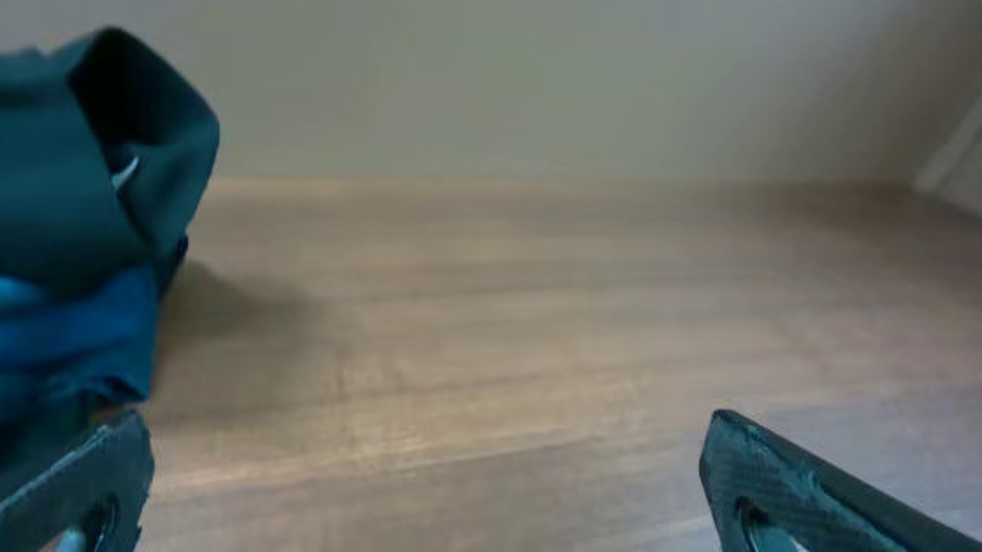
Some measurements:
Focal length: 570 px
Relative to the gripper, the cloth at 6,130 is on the left.
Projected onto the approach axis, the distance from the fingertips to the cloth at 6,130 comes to eighteen centimetres.
